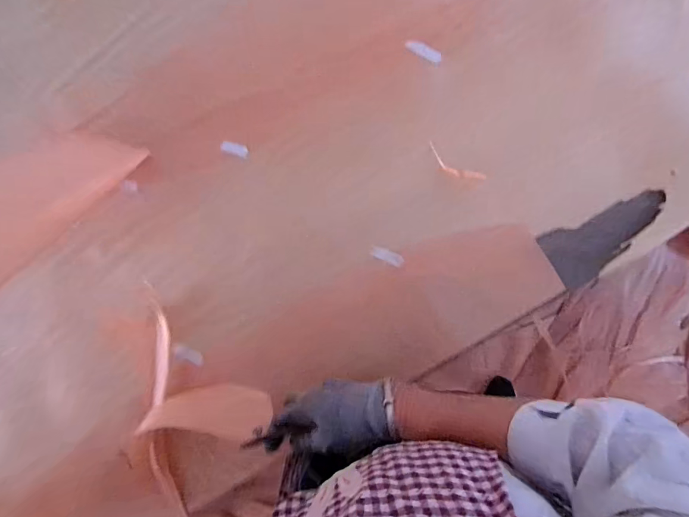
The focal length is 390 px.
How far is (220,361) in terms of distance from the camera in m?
0.504

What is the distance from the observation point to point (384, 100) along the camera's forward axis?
51.0 centimetres

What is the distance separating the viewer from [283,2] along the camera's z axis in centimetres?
52.8

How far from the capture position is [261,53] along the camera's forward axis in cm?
52.8

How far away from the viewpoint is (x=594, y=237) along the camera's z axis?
1.595ft

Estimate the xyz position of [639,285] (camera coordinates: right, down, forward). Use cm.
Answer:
(85.7, 7.6, 115.6)

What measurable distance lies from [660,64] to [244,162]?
54.6cm

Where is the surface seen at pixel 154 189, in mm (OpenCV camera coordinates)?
(-258, -94, 515)

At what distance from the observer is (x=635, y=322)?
3.757ft

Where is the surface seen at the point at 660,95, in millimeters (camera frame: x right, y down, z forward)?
(394, -204, 496)

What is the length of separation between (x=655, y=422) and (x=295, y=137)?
460 millimetres

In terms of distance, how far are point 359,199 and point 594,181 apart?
0.295 metres

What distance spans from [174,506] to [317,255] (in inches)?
14.79

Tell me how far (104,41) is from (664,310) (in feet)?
4.889

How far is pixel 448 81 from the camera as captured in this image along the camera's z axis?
0.511 metres

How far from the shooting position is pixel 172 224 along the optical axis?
0.510 metres

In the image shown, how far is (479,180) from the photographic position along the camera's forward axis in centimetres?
49.3

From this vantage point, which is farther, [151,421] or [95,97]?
[95,97]

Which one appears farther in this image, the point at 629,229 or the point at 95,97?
the point at 95,97

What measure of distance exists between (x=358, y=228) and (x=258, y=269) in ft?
0.471
